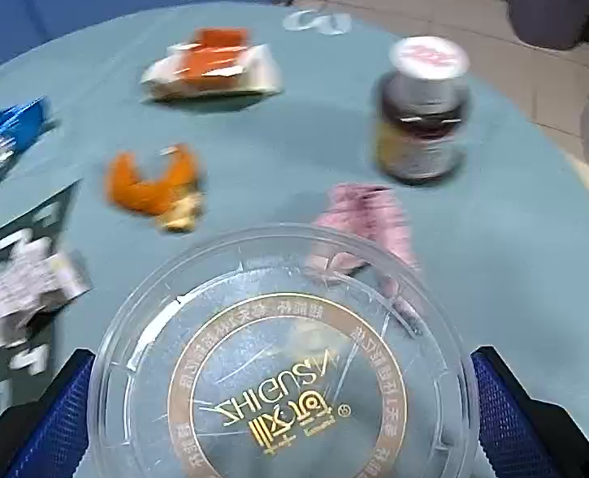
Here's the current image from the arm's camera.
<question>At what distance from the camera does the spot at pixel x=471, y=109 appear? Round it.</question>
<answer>28 centimeters.</answer>
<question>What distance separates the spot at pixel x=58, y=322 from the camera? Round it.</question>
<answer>22 centimeters.</answer>
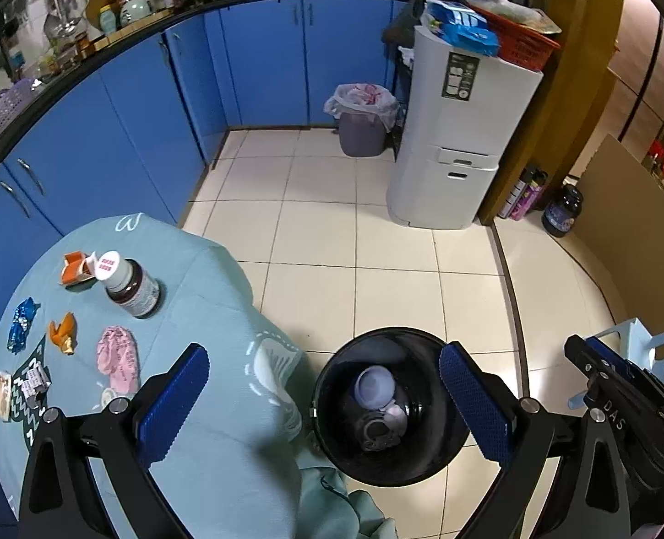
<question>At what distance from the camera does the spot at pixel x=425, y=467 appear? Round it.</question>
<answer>31 centimeters.</answer>
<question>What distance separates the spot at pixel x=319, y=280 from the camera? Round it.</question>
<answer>94 centimeters.</answer>
